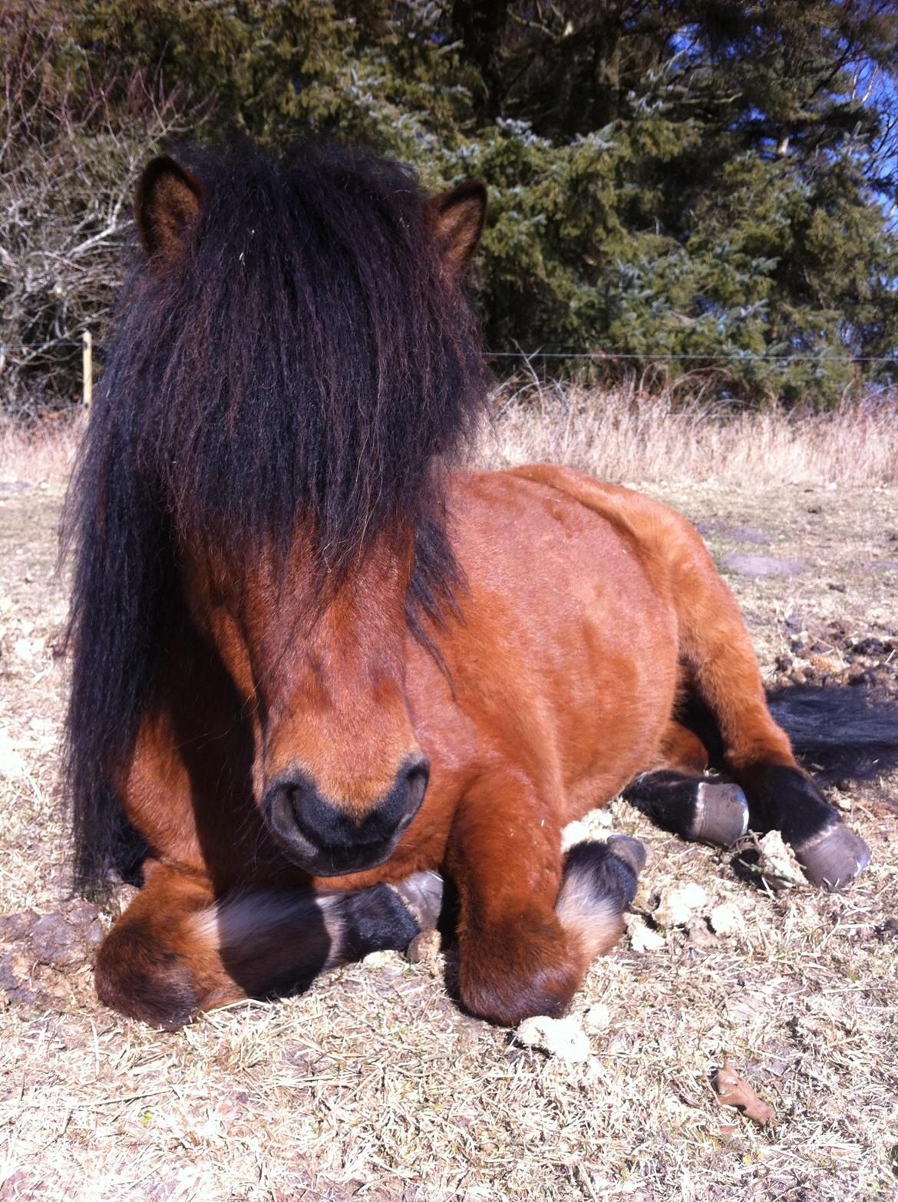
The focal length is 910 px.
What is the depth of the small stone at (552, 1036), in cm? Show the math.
Opposite edges: (518, 1026), (590, 1053)
Actual size ~ 14.7 cm
Apparent size = sqrt((590 - 518)**2 + (1053 - 1026)**2) = 77 px
Distance = focal length * actual size / apparent size = 910 * 14.7 / 77 = 173.7 cm
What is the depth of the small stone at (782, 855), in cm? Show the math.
Opposite edges: (770, 831), (797, 886)
Actual size ~ 16.7 cm
Apparent size = sqrt((797 - 770)**2 + (886 - 831)**2) = 61 px
Distance = focal length * actual size / apparent size = 910 * 16.7 / 61 = 249.1 cm
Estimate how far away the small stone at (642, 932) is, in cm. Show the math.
Opposite edges: (626, 915), (662, 948)
Actual size ~ 11.6 cm
Apparent size = sqrt((662 - 626)**2 + (948 - 915)**2) = 49 px
Distance = focal length * actual size / apparent size = 910 * 11.6 / 49 = 215.4 cm
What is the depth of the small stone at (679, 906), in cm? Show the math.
Opposite edges: (657, 904), (707, 904)
Actual size ~ 12.6 cm
Apparent size = 707 - 657 = 50 px
Distance = focal length * actual size / apparent size = 910 * 12.6 / 50 = 229.3 cm
